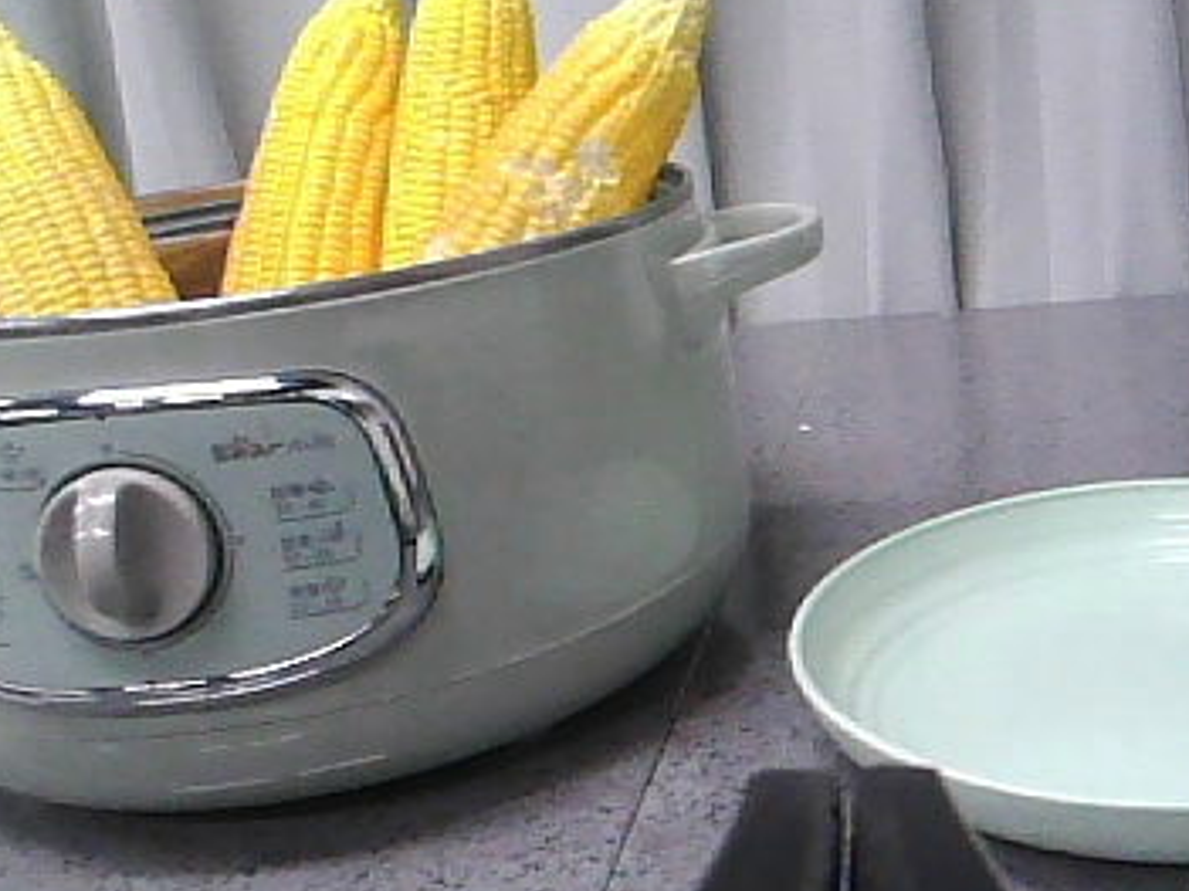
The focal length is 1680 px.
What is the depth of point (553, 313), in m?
0.410
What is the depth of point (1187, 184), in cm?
88.1
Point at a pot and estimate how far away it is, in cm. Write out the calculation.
Pixel: (245, 550)
Edges: (292, 291), (339, 787)
Size in the image = √((339 − 292)² + (787 − 291)²) = 498 px
Physical size ≈ 12.1 cm
Depth = focal length × physical size / size in the image = 1680 × 12.1 / 498 = 40.8 cm
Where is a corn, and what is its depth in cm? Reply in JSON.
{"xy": [55, 238], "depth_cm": 48.7}
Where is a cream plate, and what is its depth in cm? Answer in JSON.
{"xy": [1139, 669], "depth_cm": 44.6}
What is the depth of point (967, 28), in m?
0.873
